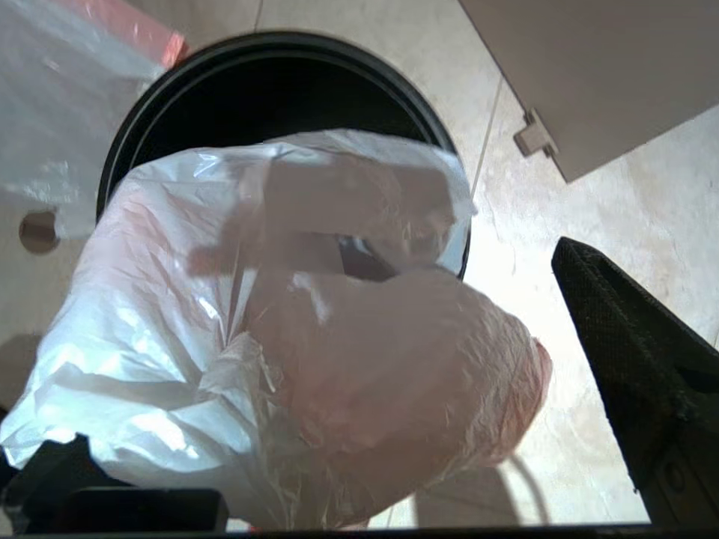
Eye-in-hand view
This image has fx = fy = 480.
Query: Give me the depth of the point at 70,150. [inches]
Result: Looking through the camera, the point at 70,150 is about 17.8 inches away.
Query: How much greater is the camera distance to the point at 28,332 than to the point at 82,92? [inches]
Result: The point at 28,332 is farther from the camera than the point at 82,92 by 8.7 inches.
Query: closer to camera: the point at 40,313 or the point at 547,63?
Result: Of the point at 40,313 and the point at 547,63, the camera is closer to the point at 547,63.
Query: Are the camera and the point at 287,46 separated by more than 7 inches?
Result: Yes
Query: Say whether the point at 196,65 is located less than 23 inches from the camera that shot this.
Result: Yes
Query: Estimate, in the real 3D scene, the distance from the point at 40,313 to the point at 70,150. [inches]
Result: As the crow flies, the point at 40,313 to the point at 70,150 is 10.7 inches.
